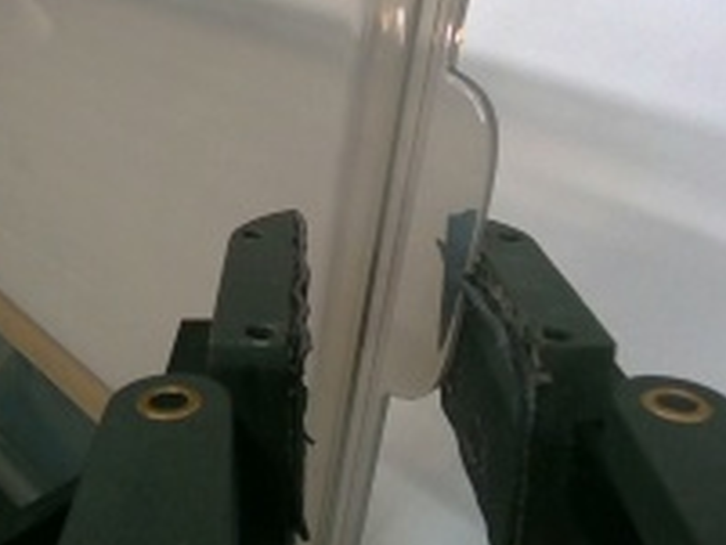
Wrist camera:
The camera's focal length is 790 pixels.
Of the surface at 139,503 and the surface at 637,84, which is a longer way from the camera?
The surface at 637,84 is the more distant one.

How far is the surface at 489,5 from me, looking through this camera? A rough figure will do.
Estimated at 17 cm.

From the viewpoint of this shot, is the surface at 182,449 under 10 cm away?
Yes

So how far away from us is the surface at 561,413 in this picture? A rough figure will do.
Around 8 cm.

